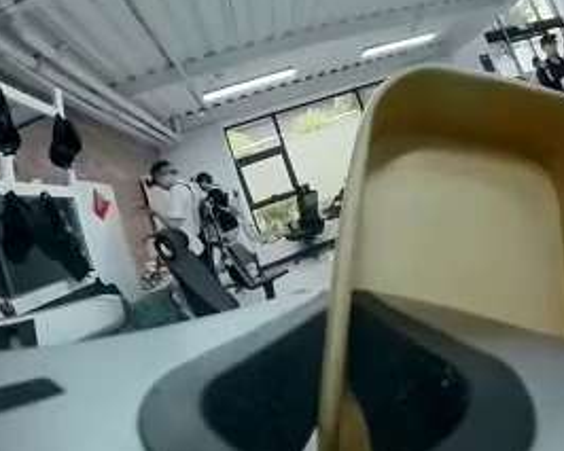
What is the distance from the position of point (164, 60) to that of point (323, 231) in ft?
11.615

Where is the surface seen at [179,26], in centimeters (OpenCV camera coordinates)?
(-107.5, -183.8, 267.3)

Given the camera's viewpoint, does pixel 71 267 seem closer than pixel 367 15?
Yes

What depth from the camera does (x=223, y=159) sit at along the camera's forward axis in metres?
5.298

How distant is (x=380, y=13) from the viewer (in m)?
3.397

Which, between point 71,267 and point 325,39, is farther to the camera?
point 325,39

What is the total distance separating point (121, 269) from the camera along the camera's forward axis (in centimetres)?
196.8

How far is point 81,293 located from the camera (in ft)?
4.883

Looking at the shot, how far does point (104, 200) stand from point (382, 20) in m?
3.771

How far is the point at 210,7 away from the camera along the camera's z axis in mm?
2502

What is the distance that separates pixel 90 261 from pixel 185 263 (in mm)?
488

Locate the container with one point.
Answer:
[499, 221]

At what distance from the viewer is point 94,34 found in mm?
2383

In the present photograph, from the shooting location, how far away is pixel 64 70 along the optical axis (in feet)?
7.534

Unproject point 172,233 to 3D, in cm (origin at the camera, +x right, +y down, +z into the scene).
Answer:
(-57.0, 5.7, 171.7)

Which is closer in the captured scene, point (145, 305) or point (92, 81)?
point (145, 305)

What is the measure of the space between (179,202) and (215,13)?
1790 millimetres

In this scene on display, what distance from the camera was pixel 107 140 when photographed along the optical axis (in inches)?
141.15
